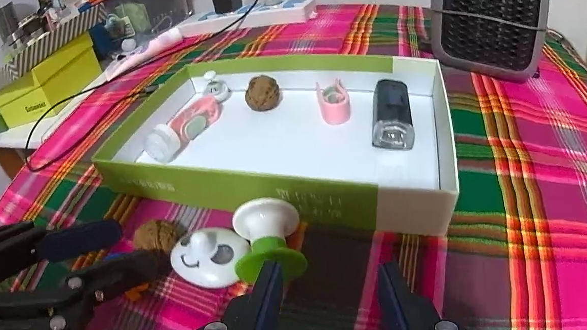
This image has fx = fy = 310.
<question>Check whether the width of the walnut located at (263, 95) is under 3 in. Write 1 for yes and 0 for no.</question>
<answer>1</answer>
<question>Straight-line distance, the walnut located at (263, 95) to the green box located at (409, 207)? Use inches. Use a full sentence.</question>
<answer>The green box located at (409, 207) lies at a distance from the walnut located at (263, 95) of about 6.2 in.</answer>
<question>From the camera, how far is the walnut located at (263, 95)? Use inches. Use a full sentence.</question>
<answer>The depth of the walnut located at (263, 95) is 9.4 in.</answer>
